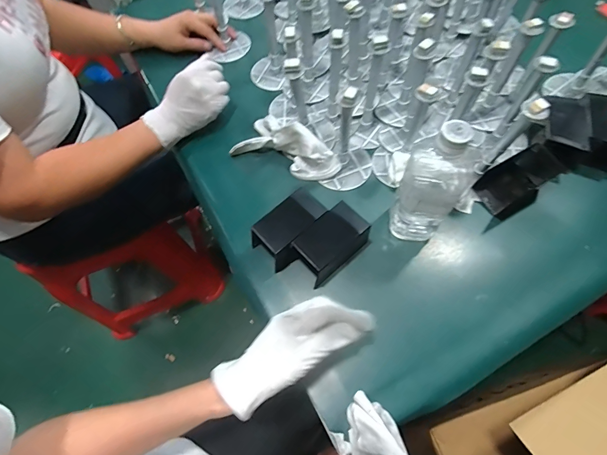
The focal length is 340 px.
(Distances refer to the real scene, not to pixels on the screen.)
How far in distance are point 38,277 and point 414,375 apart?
2.644 feet

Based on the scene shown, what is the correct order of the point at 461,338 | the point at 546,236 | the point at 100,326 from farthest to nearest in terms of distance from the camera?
1. the point at 100,326
2. the point at 546,236
3. the point at 461,338

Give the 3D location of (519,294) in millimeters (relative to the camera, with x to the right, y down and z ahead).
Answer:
(289, 89, 458)

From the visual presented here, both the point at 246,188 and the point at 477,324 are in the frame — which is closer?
the point at 477,324

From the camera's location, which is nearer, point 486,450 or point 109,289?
point 486,450

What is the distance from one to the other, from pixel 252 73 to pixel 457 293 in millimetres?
539

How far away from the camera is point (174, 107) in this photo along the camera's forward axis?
1.807 ft

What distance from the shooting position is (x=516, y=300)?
17.87 inches

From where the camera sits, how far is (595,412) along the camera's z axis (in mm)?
483

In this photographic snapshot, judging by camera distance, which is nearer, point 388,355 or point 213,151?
point 388,355

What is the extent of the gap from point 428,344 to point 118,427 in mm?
353

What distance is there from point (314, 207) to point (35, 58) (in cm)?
47.0

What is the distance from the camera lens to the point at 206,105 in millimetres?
556

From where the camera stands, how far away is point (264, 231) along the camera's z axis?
0.455 meters

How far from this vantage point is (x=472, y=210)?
1.680 feet

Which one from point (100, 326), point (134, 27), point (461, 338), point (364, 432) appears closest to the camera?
point (364, 432)

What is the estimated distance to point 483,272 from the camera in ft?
1.551

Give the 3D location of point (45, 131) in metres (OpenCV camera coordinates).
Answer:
(-0.427, -0.160, 0.568)

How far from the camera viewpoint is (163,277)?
1.301 metres

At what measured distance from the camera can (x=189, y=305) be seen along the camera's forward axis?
1.210 m

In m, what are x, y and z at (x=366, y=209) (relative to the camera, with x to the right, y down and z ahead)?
(0.095, -0.028, 0.518)

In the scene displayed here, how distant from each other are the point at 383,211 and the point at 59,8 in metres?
0.745

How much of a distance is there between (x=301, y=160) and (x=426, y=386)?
1.189ft
